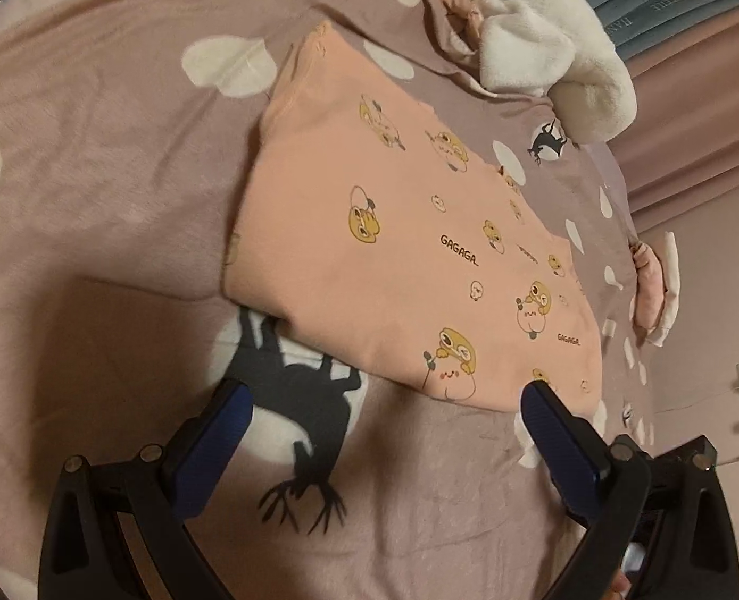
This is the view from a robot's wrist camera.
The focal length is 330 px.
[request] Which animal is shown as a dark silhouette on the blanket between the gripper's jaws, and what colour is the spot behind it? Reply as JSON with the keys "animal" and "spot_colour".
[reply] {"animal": "deer", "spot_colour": "white"}
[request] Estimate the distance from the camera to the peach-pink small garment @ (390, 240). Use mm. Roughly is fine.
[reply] 156 mm.
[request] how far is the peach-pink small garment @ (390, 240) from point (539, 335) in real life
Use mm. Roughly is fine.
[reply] 151 mm.
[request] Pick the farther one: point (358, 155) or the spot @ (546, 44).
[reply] The spot @ (546, 44).
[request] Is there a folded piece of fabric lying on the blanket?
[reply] Yes, a folded piece of fabric is lying on the blanket.
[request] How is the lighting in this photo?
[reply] Dim and warm, with soft shadows.
